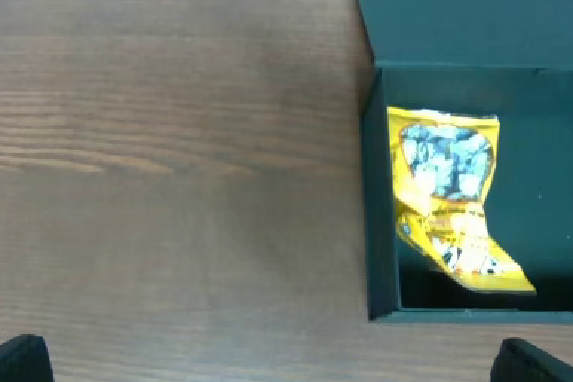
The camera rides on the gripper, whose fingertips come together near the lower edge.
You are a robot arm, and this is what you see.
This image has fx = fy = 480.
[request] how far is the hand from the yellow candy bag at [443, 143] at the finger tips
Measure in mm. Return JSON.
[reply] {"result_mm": 330}
